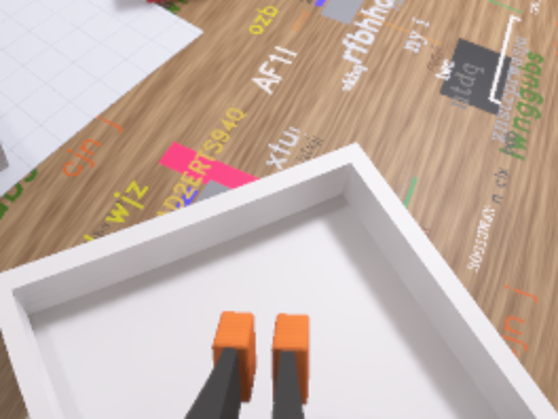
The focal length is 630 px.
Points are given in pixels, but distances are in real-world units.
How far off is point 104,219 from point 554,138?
219 millimetres

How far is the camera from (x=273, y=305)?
0.234 metres

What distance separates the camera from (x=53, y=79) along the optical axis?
288mm

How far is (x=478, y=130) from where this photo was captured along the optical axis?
294 millimetres

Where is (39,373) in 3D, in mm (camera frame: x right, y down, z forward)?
(-77, 54, 189)

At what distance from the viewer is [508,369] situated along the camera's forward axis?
0.202 meters

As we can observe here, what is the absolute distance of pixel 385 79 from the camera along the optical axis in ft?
1.010

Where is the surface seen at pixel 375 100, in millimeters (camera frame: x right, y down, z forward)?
(47, -53, 299)

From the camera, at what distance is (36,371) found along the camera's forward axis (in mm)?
189

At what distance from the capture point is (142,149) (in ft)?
0.890

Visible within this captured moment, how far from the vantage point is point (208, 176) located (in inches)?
10.49
